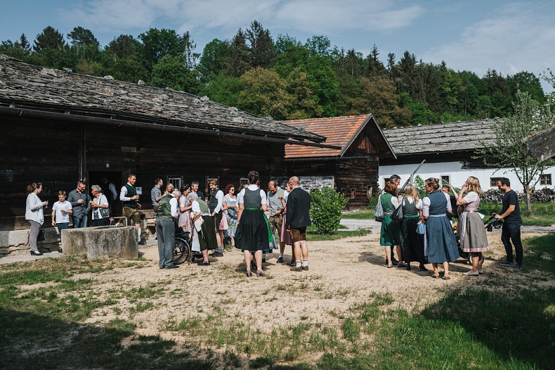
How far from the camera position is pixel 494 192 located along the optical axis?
2970 cm

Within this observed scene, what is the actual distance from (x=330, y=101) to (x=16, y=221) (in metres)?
52.1

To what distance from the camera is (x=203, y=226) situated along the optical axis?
966 centimetres

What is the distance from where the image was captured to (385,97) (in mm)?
55125

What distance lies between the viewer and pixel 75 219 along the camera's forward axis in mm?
11742

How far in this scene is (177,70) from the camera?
5497 centimetres

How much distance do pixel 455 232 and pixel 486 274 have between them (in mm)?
1442

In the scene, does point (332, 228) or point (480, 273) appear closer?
point (480, 273)

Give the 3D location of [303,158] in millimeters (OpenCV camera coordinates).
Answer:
(1481, -1528, 26688)

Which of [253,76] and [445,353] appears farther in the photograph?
[253,76]

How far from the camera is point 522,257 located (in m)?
9.48

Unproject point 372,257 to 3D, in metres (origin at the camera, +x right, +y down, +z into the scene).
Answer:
(2.20, 1.68, 10.74)

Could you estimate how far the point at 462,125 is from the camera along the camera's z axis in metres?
36.0

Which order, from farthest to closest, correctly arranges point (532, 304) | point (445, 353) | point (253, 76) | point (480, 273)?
1. point (253, 76)
2. point (480, 273)
3. point (532, 304)
4. point (445, 353)

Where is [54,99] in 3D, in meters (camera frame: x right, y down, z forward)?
(-5.85, -2.24, 12.21)

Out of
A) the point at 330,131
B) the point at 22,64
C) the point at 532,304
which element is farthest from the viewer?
the point at 330,131

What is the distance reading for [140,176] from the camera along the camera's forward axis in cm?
1493

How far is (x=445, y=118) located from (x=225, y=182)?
2210 inches

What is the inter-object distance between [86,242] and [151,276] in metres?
2.48

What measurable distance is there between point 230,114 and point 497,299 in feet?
46.7

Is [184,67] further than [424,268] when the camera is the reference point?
Yes

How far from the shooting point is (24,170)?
39.8 feet

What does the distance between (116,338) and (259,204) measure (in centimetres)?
403
